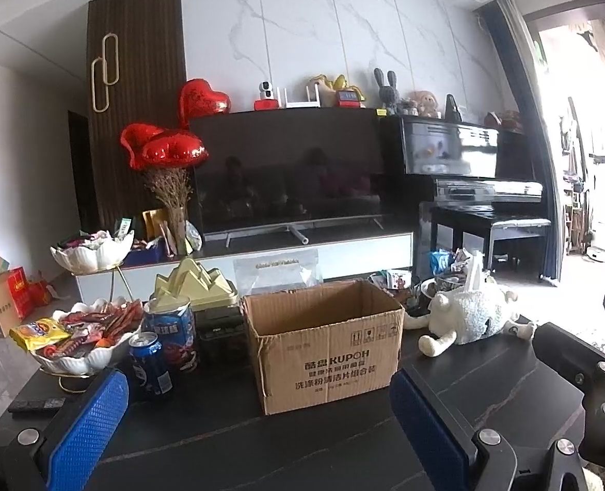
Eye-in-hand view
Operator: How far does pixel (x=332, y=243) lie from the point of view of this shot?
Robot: It's roughly 1709mm from the lens.
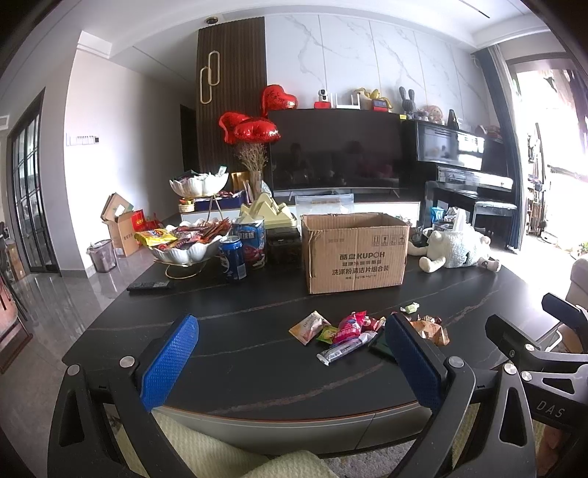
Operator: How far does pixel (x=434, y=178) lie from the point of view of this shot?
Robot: It's roughly 1429mm from the lens.
